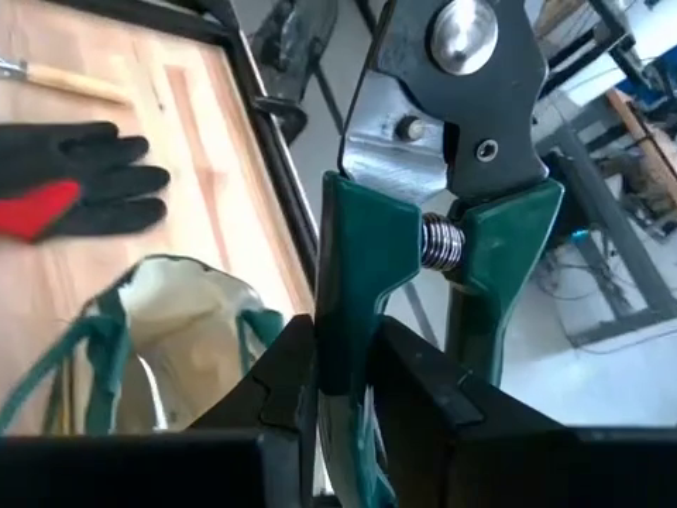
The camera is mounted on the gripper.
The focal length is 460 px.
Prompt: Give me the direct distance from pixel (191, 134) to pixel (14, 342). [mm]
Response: 273

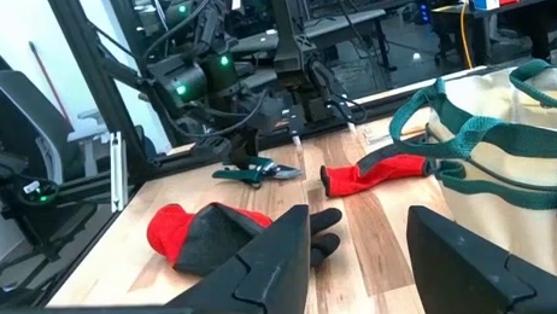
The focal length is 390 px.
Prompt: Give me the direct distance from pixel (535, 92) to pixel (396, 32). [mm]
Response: 3539

